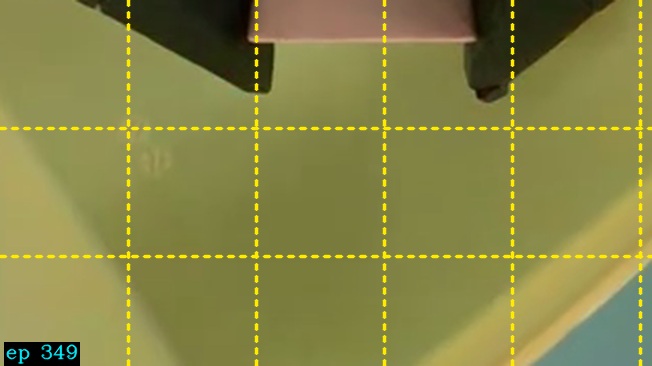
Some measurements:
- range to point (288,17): 9.4 cm
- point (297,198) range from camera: 15.3 cm
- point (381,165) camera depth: 15.3 cm
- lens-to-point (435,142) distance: 15.3 cm
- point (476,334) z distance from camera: 14.0 cm
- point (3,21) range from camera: 17.3 cm
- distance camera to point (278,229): 15.2 cm
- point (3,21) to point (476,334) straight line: 13.5 cm
